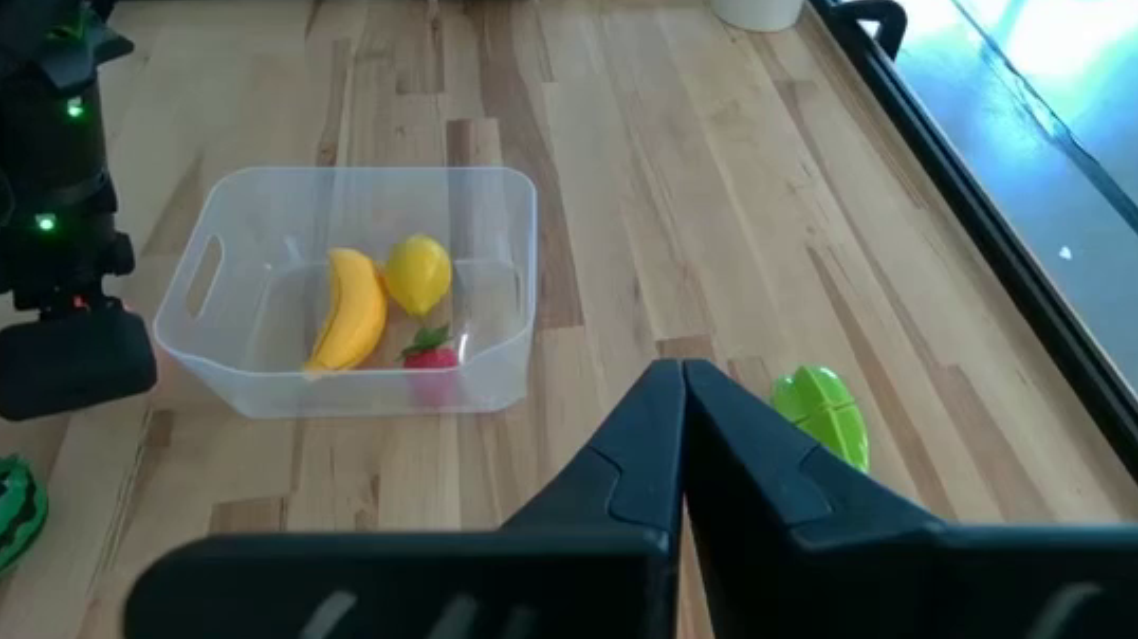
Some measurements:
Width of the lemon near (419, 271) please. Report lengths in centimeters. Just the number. 4.6
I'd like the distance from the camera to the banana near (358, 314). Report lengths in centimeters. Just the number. 42.5
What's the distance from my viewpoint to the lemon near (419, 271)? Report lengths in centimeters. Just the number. 44.2
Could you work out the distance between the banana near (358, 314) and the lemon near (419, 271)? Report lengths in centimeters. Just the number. 4.6
